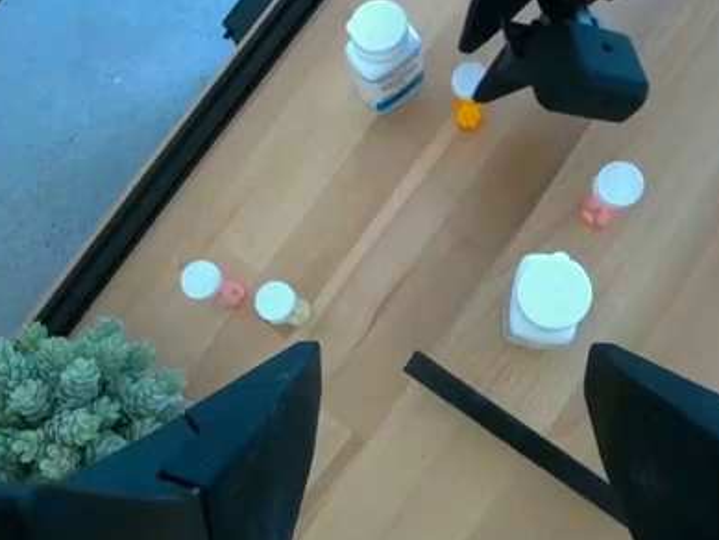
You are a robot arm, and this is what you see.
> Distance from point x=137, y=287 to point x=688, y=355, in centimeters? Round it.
41
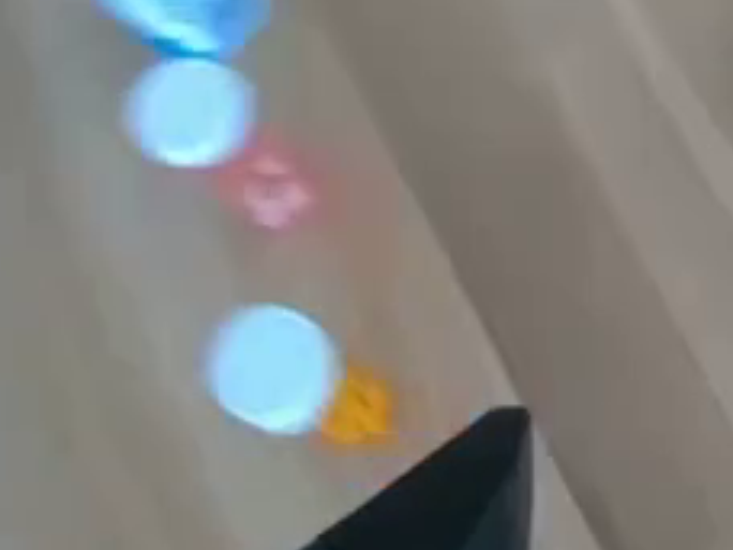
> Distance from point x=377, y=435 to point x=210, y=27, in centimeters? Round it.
13
